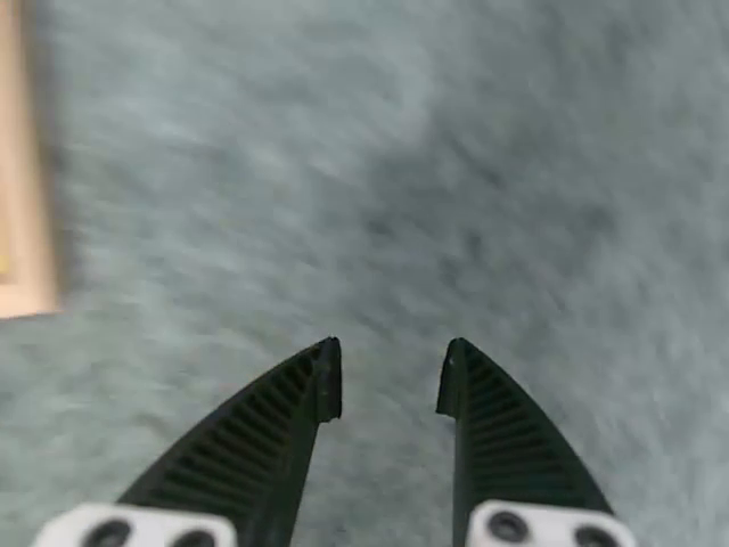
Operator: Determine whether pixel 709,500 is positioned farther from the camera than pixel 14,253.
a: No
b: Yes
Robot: b
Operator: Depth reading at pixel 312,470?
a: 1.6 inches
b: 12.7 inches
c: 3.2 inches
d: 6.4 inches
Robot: d
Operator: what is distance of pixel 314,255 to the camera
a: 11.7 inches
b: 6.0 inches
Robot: b
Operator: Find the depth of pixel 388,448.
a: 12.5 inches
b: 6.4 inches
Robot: b
